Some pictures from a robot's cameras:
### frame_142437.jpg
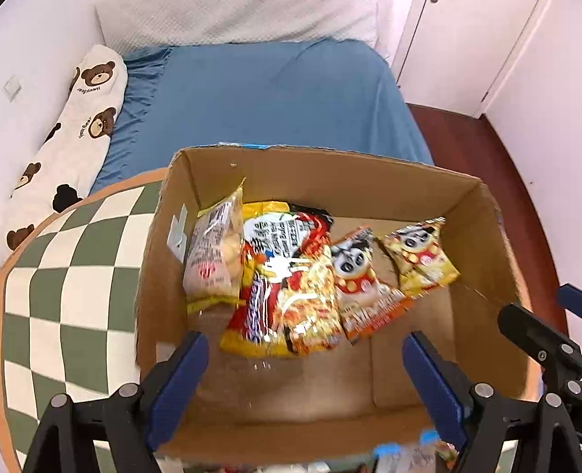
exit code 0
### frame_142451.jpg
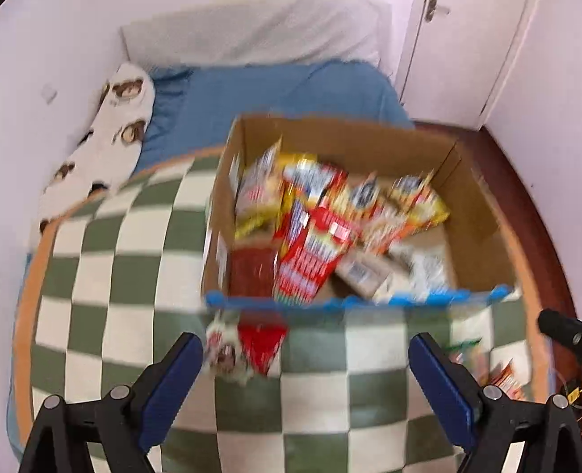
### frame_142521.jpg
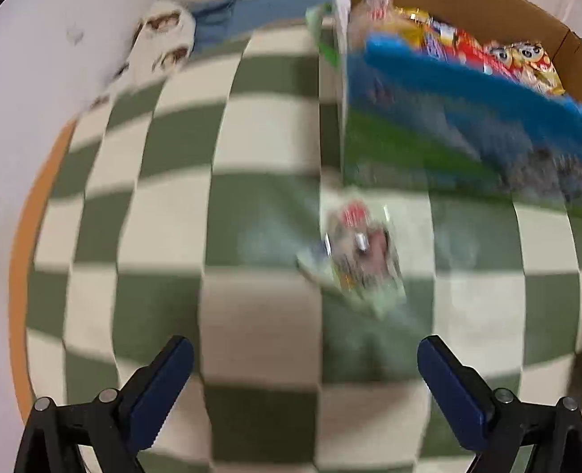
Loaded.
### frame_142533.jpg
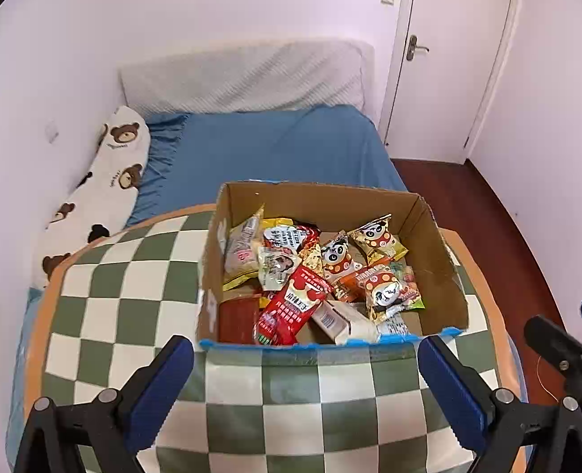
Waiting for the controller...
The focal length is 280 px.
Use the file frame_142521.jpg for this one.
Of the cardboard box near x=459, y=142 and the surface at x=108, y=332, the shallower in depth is the cardboard box near x=459, y=142.
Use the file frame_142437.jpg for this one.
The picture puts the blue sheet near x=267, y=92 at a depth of 95.1 cm.
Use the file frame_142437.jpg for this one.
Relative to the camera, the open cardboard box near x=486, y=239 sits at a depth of 25.6 cm.
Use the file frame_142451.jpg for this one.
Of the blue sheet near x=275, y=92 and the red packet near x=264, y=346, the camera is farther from the blue sheet.
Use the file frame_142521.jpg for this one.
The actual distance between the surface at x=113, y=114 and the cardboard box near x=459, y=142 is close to 34.0 cm.
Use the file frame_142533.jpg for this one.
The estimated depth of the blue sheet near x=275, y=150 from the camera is 125.2 cm.
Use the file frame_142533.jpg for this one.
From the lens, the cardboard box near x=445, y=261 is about 36.6 cm away.
